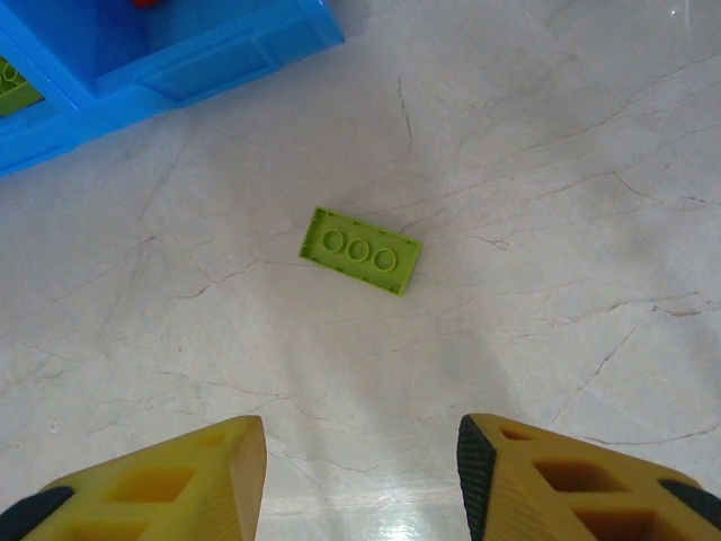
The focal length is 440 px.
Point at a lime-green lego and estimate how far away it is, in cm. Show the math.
Location: (372, 254)
Endpoints: (307, 231), (412, 269)
Apparent size = sqrt((412 - 307)**2 + (269 - 231)**2) = 112 px
Actual size ~ 6.5 cm
Distance = focal length * actual size / apparent size = 440 * 6.5 / 112 = 25.5 cm
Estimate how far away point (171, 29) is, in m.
0.300
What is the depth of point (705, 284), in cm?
21.0
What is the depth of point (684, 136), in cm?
21.4
